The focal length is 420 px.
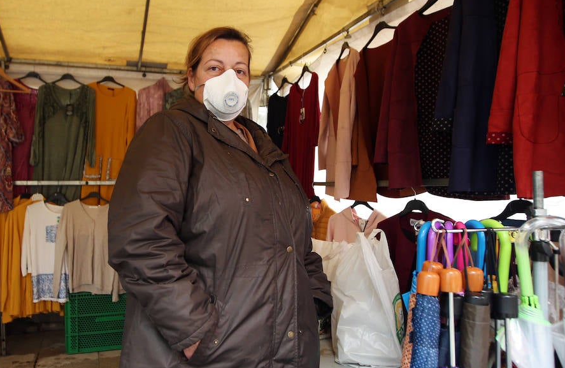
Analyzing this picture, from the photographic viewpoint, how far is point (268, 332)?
4.01ft

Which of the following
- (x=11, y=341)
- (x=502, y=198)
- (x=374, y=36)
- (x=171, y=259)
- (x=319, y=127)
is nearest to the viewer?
(x=171, y=259)

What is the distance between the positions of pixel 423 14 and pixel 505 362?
186cm

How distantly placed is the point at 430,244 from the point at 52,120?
3880mm

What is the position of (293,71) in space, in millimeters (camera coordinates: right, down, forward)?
(84, -1062, 4177)

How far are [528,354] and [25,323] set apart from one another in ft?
15.6

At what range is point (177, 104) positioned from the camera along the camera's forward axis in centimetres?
139

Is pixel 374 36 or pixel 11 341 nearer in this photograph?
pixel 374 36

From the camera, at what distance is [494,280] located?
3.64 feet

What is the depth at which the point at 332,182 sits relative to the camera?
3064 mm

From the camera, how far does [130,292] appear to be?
1.12m

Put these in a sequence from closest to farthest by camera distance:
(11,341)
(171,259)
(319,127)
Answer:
1. (171,259)
2. (319,127)
3. (11,341)

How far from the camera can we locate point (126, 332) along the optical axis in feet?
3.93

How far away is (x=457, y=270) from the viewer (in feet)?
3.39

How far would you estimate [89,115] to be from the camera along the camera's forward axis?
3988 millimetres

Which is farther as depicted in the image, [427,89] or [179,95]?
[179,95]

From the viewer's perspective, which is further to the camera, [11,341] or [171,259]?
[11,341]

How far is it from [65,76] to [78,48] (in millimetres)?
431

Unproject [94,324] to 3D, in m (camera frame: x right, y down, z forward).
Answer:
(-1.82, 1.36, 3.80)

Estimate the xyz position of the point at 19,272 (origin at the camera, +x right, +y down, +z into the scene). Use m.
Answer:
(-2.48, 0.83, 3.64)

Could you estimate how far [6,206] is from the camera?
3.60 meters

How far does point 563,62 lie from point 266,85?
10.7 feet

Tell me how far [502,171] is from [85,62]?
12.6 feet
